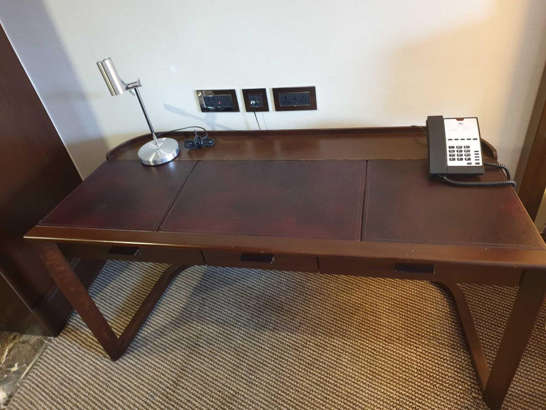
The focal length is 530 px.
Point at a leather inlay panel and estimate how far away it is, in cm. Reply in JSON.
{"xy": [272, 198], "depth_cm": 153.9}
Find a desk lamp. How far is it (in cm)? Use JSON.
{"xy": [150, 148], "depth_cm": 180.8}
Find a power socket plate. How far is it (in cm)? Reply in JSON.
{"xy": [295, 98], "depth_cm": 178.5}
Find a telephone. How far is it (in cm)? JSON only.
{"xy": [458, 150], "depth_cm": 151.9}
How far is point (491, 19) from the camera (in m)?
1.524
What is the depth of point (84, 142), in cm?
209.7
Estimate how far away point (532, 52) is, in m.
1.552
